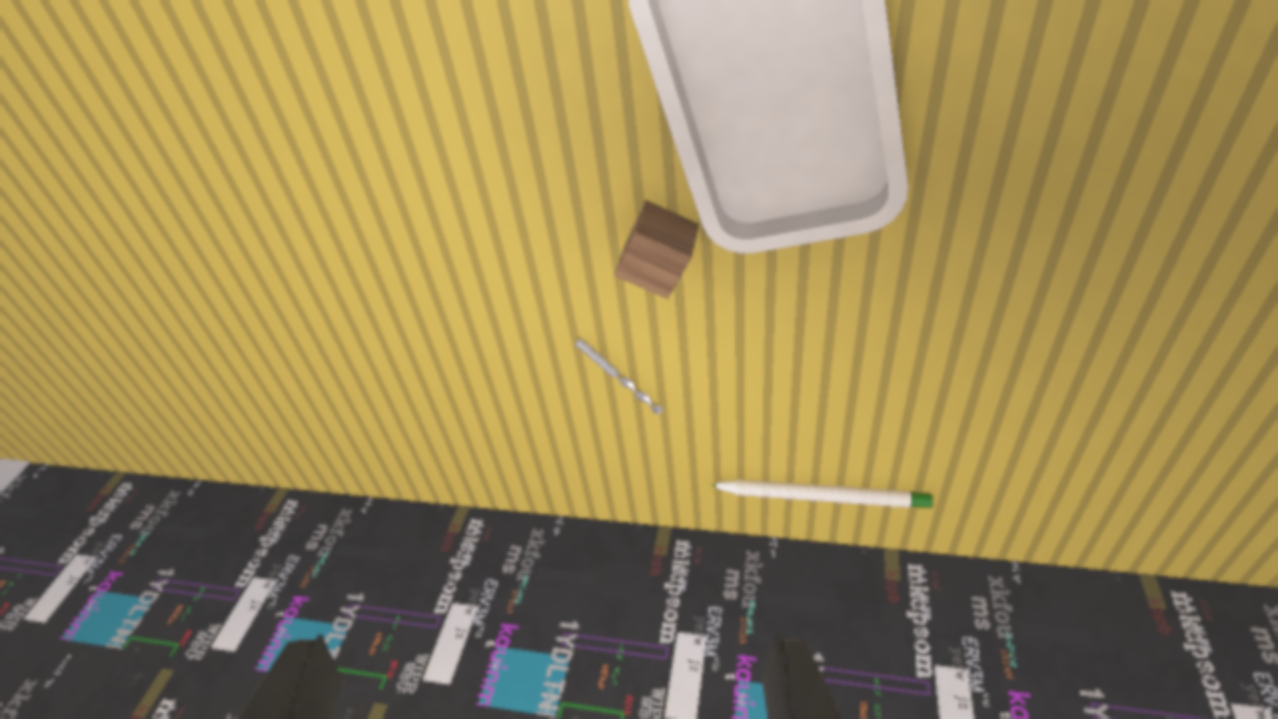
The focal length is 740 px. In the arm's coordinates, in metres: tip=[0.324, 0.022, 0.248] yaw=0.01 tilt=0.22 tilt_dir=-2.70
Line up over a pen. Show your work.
Pen: pixel (829, 494)
Going straight down, the gripper lands at: (707, 87)
Gap right in the picture ~ 0.096 m
Gap up in the picture ~ -0.234 m
Picture right, in the arm's axes = (cos(yaw), sin(yaw)) = (cos(0.01), sin(0.01)) = (1.000, 0.010)
Picture up, in the arm's axes = (-sin(yaw), cos(yaw)) = (-0.010, 1.000)
Move = gap right * picture right + gap up * picture up = 0.096 * (1.000, 0.010) + (-0.234) * (-0.010, 1.000) = (0.098, -0.233) m
Target = tip + move = (0.324, 0.022) + (0.098, -0.233) = (0.422, -0.211) m
Length of the move = sqrt(0.098**2 + (-0.233)**2) = 0.253 m
Lined up before the move (within 0.02 m)? 0.253 >= 0.02, so no
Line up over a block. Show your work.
Block: pixel (657, 250)
Going straight down, the gripper lands at: (707, 87)
Gap right in the picture ~ -0.013 m
Gap up in the picture ~ -0.062 m
Picture right, in the arm's axes = (cos(yaw), sin(yaw)) = (cos(0.01), sin(0.01)) = (1.000, 0.010)
Picture up, in the arm's axes = (-sin(yaw), cos(yaw)) = (-0.010, 1.000)
Move = gap right * picture right + gap up * picture up = -0.013 * (1.000, 0.010) + (-0.062) * (-0.010, 1.000) = (-0.012, -0.062) m
Target = tip + move = (0.324, 0.022) + (-0.012, -0.062) = (0.312, -0.040) m
Length of the move = sqrt((-0.012)**2 + (-0.062)**2) = 0.063 m
Lined up before the move (within 0.02 m)? 0.063 >= 0.02, so no
